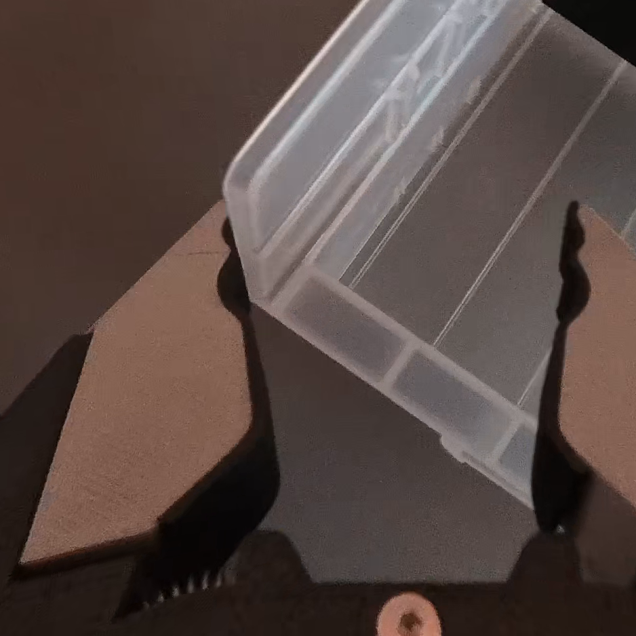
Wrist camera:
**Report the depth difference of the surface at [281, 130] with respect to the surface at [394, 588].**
3.9 cm

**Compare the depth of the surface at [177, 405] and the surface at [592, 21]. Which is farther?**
The surface at [592, 21]

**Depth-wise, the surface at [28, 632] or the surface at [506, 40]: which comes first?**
The surface at [28, 632]

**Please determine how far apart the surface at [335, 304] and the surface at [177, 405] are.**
6.5 cm

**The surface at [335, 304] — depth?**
14.1 cm

